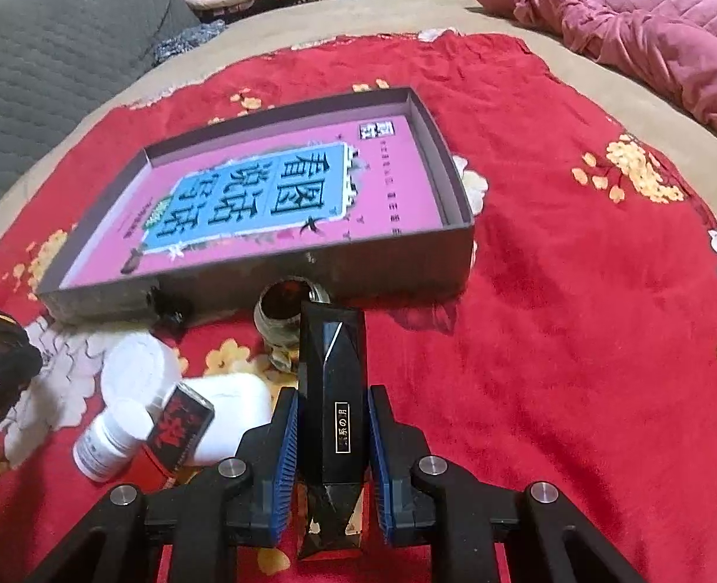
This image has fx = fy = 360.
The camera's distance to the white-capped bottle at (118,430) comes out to 5.2 inches.
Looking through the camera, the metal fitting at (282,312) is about 6.5 inches away.
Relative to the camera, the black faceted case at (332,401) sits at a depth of 4.1 inches.
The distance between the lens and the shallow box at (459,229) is 6.4 inches.
